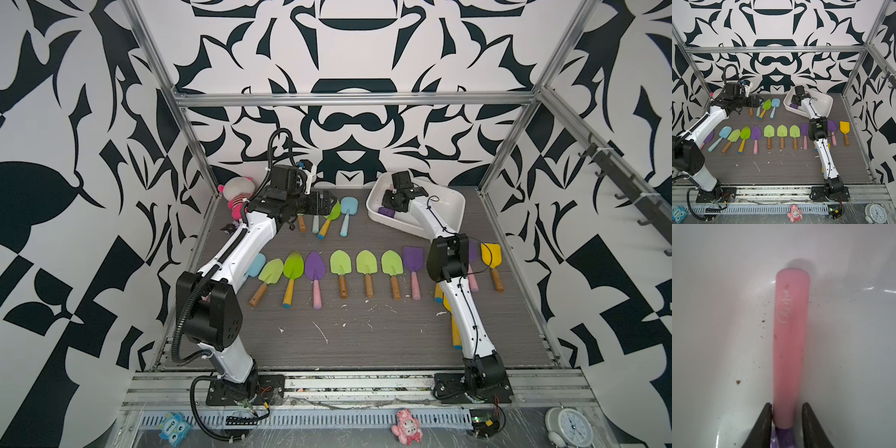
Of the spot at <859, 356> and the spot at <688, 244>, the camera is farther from the spot at <859, 356>.
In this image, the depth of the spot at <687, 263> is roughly 7.0 cm.
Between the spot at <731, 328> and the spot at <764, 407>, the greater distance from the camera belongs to the spot at <731, 328>.
